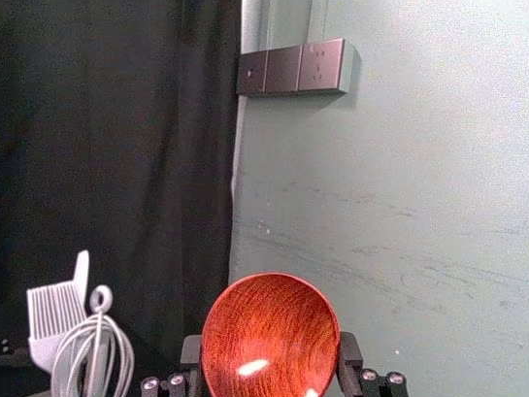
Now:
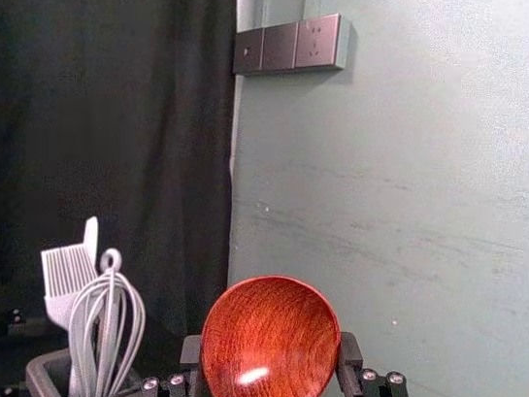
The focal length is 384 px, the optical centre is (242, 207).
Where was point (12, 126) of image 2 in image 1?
[12, 144]
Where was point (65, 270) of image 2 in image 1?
[52, 309]
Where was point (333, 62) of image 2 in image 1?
[336, 86]
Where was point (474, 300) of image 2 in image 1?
[479, 333]
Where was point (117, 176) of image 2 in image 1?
[118, 194]
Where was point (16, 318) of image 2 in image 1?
[5, 349]
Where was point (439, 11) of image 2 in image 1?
[444, 38]
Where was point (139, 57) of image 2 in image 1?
[142, 77]
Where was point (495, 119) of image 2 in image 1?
[501, 148]
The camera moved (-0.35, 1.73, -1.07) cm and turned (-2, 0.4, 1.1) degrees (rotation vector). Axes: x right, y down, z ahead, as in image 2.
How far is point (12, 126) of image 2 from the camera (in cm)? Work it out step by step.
In image 1: (12, 144)
Lens distortion: small
Without the rotation = (12, 144) rotated by (2, -0.4, -1.1) degrees = (6, 134)
Disparity in y = 134 - 126 = 8 px, too small to triangulate
Estimated depth ≈ 69.3 cm
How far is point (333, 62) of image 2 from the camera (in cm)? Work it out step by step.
In image 1: (336, 86)
Lens distortion: small
Without the rotation = (336, 86) rotated by (2, -0.4, -1.1) degrees = (332, 70)
Disparity in y = 70 - 62 = 8 px, too small to triangulate
Estimated depth ≈ 67.7 cm
